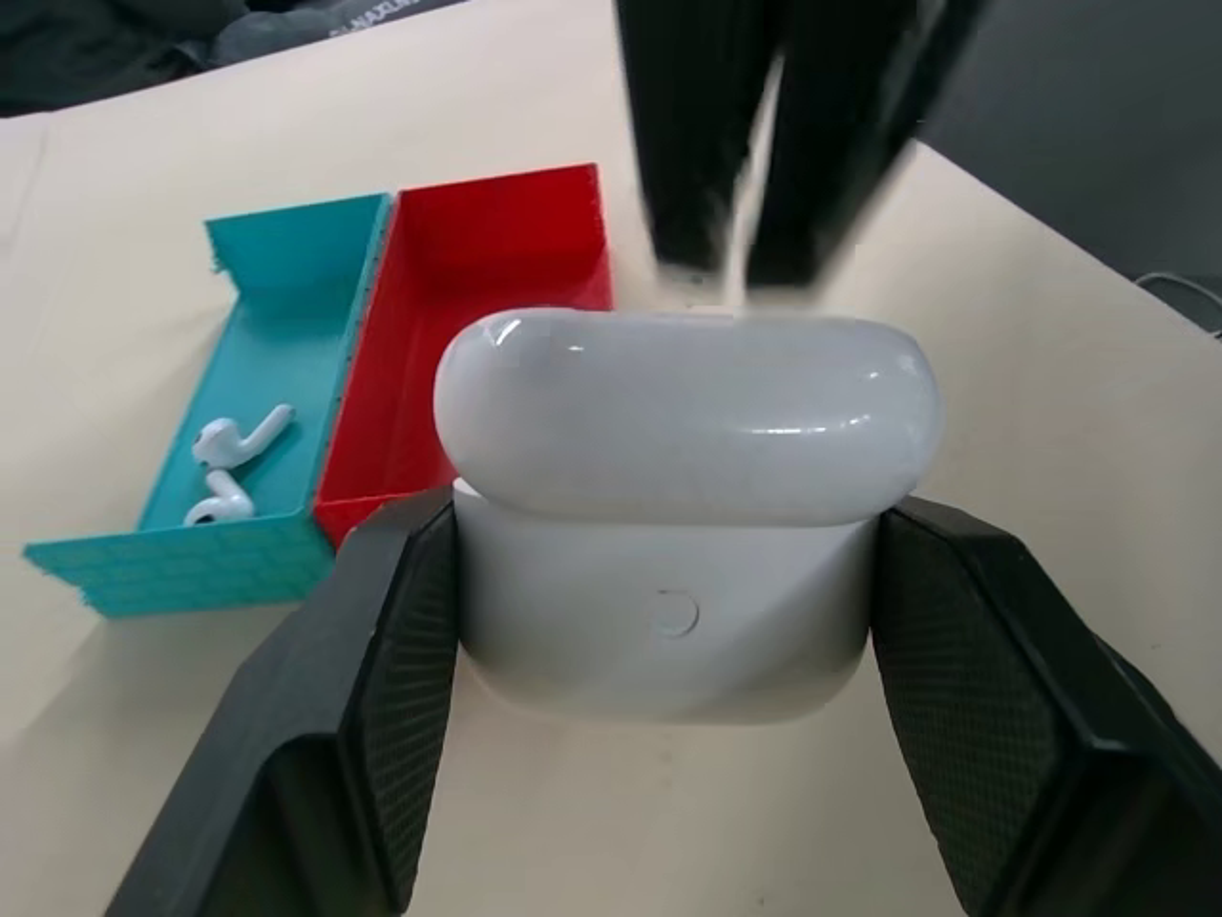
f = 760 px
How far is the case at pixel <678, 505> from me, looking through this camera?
3.1 in.
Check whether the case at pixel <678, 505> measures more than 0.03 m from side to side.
Yes.
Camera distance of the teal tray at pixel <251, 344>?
13.9 in.
